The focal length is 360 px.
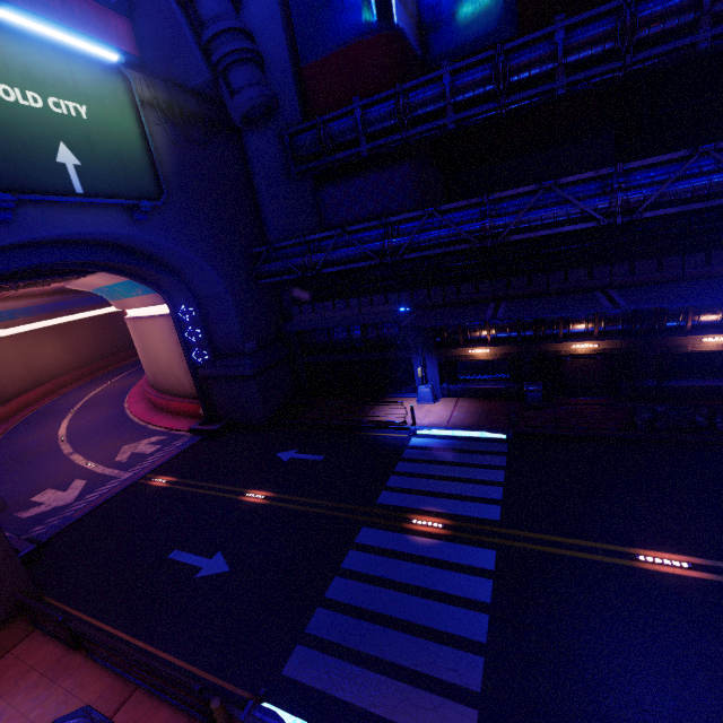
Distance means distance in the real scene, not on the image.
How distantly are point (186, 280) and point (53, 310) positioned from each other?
37769 mm

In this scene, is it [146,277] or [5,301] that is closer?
[146,277]

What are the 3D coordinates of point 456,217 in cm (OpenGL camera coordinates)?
(475, 717, -1800)

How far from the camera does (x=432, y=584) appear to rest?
1040 cm

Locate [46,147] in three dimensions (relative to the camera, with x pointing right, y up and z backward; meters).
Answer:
(-11.23, 7.64, -12.91)

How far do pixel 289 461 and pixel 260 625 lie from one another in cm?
863

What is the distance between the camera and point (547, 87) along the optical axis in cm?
1677

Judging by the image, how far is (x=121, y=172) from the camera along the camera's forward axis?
15227 millimetres

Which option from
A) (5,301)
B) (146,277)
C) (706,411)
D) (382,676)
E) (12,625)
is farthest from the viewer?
(5,301)

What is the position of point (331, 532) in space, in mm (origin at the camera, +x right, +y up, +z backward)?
(-1084, -6199, -13094)

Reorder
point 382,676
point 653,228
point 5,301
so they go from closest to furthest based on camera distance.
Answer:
point 382,676
point 653,228
point 5,301

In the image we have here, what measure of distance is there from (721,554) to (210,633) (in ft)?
46.4

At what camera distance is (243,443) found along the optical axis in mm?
21391

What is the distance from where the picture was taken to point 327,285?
2419cm

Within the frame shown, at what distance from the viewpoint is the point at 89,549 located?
14.6 meters

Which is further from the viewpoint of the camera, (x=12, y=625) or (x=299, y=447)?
(x=299, y=447)

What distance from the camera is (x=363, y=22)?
2091cm

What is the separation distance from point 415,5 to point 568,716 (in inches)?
1449

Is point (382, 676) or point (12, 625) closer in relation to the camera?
point (382, 676)

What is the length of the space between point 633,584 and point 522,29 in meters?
31.5

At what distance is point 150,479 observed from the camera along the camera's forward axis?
1923 centimetres

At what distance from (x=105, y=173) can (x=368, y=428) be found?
1668 centimetres

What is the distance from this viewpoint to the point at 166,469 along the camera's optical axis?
20000mm
